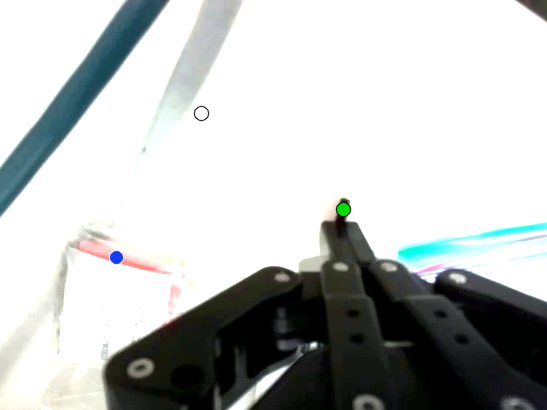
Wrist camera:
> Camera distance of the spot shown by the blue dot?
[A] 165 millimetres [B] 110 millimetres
[A] 165 millimetres
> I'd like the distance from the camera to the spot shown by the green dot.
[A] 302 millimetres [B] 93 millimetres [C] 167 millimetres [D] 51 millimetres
[C] 167 millimetres
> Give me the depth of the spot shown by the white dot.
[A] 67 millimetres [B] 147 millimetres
[B] 147 millimetres
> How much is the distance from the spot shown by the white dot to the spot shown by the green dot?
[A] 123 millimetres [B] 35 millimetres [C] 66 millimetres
[C] 66 millimetres
